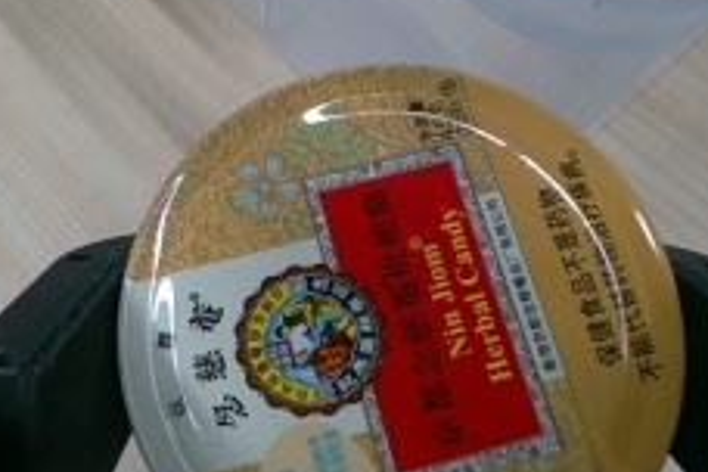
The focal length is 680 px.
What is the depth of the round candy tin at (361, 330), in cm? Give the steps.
Physical size ≈ 6.0 cm
Edge pixels: (122, 330), (681, 330)
Size in the image = 681 - 122 = 559 px
Distance from the camera = focal length * physical size / size in the image = 680 * 6.0 / 559 = 7.3 cm
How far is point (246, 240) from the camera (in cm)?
7.5
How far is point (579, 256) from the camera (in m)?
0.075
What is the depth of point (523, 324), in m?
0.072
